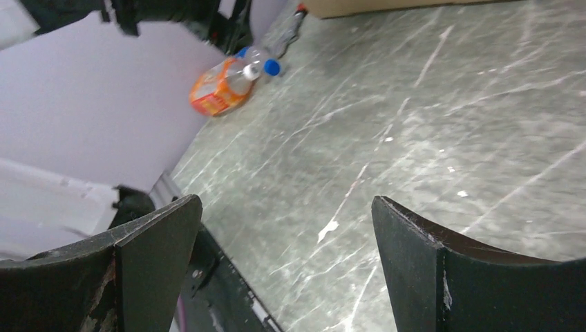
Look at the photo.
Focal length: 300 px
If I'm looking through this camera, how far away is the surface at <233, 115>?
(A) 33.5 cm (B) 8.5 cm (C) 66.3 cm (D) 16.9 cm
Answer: (C) 66.3 cm
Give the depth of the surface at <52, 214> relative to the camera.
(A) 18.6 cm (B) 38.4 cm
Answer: (B) 38.4 cm
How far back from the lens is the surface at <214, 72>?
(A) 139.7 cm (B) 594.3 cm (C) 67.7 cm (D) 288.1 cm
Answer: (C) 67.7 cm
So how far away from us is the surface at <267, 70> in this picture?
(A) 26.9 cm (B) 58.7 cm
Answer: (B) 58.7 cm
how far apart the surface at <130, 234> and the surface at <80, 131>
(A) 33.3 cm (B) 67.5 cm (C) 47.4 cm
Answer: (B) 67.5 cm
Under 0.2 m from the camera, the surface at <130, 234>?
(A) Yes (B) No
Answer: (A) Yes
